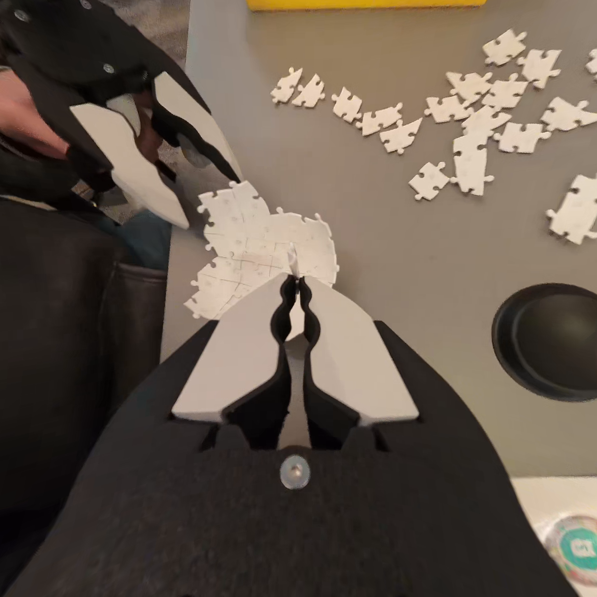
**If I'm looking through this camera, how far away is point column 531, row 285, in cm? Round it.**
21

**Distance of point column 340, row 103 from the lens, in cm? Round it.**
27

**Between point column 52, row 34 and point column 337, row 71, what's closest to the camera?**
point column 52, row 34

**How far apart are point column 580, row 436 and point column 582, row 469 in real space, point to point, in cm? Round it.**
2

